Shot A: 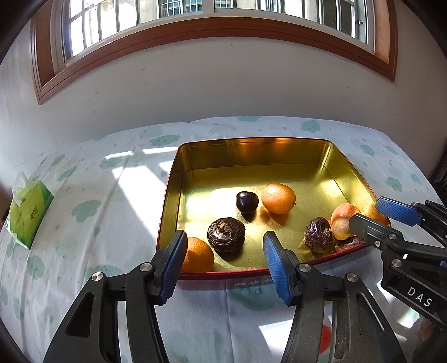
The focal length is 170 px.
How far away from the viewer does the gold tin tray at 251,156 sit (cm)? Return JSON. {"estimate_cm": 25.3}
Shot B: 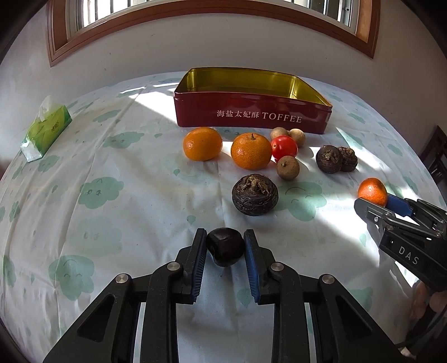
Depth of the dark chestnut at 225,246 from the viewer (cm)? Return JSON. {"estimate_cm": 10.4}
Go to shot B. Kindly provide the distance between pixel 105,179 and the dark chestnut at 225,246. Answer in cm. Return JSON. {"estimate_cm": 15.9}
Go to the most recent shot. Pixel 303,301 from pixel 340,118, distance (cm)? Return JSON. {"estimate_cm": 38.3}
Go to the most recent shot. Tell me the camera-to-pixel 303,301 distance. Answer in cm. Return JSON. {"estimate_cm": 5.0}
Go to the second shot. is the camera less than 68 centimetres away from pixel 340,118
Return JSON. {"estimate": true}
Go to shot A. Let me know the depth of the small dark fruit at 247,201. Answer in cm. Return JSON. {"estimate_cm": 19.1}
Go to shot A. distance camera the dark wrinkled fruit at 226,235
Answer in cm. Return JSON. {"estimate_cm": 15.6}
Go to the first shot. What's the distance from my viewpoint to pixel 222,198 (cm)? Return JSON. {"estimate_cm": 22.0}
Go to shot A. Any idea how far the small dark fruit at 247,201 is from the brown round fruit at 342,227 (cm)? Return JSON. {"estimate_cm": 10.7}
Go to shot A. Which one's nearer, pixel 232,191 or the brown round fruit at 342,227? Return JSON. {"estimate": "brown round fruit at 342,227"}
